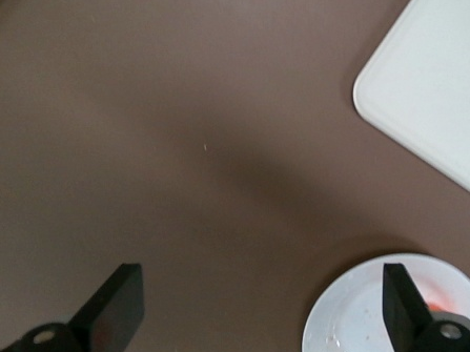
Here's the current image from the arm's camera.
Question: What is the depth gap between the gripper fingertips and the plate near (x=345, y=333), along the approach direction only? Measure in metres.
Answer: 0.316 m

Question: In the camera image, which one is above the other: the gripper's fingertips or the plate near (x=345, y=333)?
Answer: the gripper's fingertips

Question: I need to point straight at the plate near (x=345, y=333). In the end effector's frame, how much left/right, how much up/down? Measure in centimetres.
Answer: 7.9 cm right, 23.2 cm down

